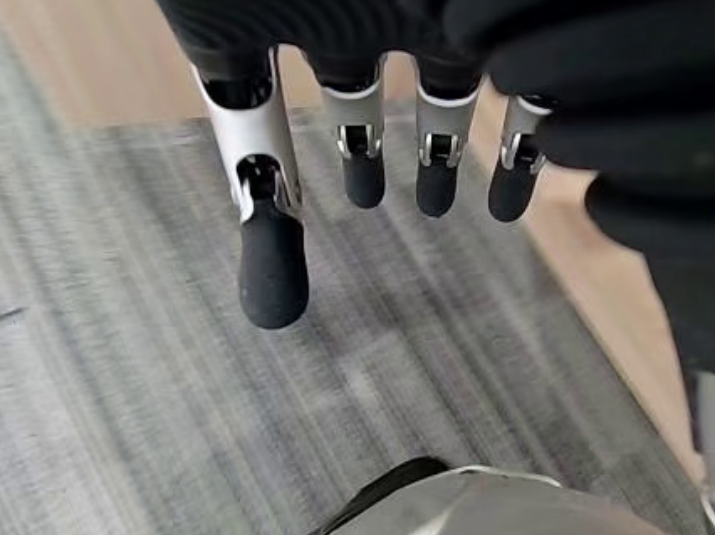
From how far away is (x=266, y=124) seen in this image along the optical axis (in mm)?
120

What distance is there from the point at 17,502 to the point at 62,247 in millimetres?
224

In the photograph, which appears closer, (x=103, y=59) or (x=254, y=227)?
(x=254, y=227)

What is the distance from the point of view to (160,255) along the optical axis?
517 mm

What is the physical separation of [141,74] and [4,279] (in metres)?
0.22

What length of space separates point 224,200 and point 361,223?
138mm

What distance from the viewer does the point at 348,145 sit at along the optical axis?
17.9 centimetres

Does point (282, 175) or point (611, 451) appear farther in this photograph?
point (611, 451)

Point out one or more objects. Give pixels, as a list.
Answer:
- carpet [54, 451]

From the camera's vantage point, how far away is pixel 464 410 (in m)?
0.48

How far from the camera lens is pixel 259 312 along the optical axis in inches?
4.73

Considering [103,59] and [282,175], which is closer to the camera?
[282,175]

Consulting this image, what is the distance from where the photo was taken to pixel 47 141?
0.55m

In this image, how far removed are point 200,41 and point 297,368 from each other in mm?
417

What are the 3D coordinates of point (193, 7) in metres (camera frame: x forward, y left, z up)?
(0.080, 0.022, 0.036)

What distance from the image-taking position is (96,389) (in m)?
0.47

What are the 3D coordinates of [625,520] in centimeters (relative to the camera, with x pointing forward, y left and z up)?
(11.7, -6.6, -6.2)

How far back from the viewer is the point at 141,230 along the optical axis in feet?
1.72
